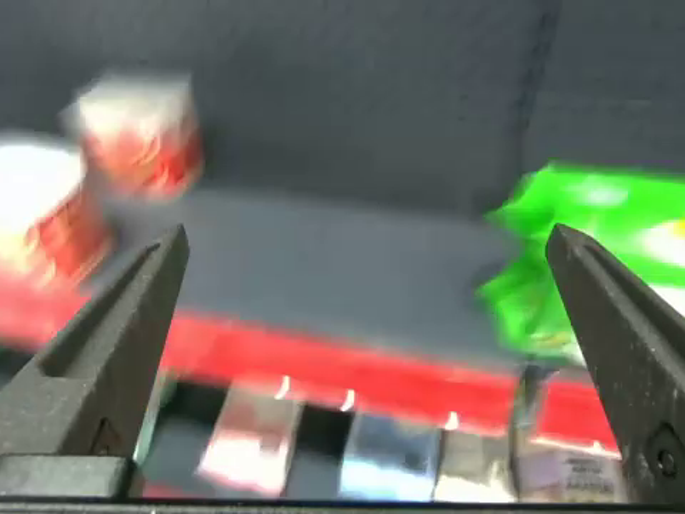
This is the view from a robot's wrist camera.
Tell me the distance from the viewpoint to the point at column 333, row 329. Roughly is fine. Don't use digits.
thirty centimetres
From the camera, how far is the point at column 99, row 33? Roughly is fine. Don't use digits.
fifty-four centimetres
Report the depth value at the point at column 488, row 60. Roughly is fine. Don't use digits.
forty-five centimetres
From where the camera is, is the point at column 403, row 326 the more distant one compared to the point at column 264, row 483? (Y/N)
N
Depth reading at the point at column 179, row 114? Roughly is fine. Don't use digits.
thirty-eight centimetres
Guess how far the point at column 390, row 207 is from the lens. Roughly is fine. Don't use digits.
forty-three centimetres
Measure the straight-line distance from the point at column 179, row 114 to the point at column 333, row 329. Roughly is fine. Don't use digits.
twenty-two centimetres
